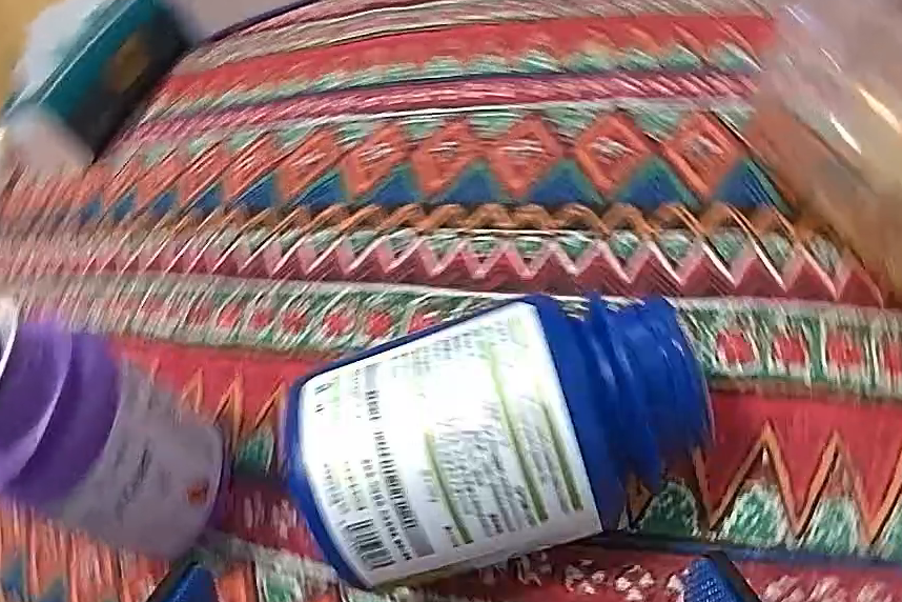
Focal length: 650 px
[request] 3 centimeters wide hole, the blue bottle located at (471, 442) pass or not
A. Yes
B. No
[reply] B
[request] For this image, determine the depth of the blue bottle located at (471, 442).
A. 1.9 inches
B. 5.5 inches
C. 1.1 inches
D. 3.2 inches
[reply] B
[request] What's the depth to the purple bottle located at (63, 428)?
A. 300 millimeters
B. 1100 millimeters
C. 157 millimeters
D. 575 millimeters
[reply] C
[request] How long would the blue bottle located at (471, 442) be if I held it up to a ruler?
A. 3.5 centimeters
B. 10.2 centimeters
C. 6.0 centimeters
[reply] B
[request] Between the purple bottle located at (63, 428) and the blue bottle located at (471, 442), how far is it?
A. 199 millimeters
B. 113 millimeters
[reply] B
